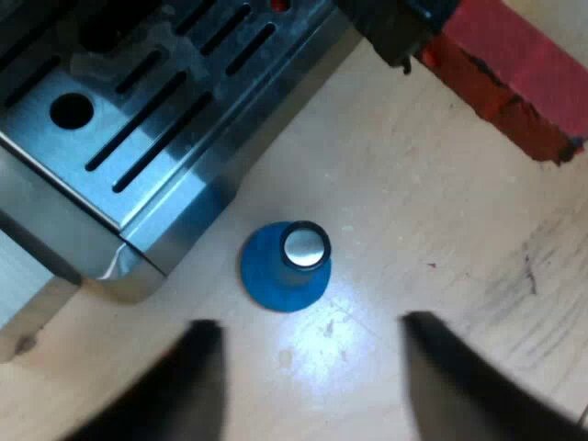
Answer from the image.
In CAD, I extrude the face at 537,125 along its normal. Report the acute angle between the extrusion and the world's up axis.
85 deg
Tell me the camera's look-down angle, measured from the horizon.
75 deg
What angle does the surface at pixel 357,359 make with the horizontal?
0 deg
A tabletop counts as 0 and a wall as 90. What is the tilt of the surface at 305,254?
1 deg
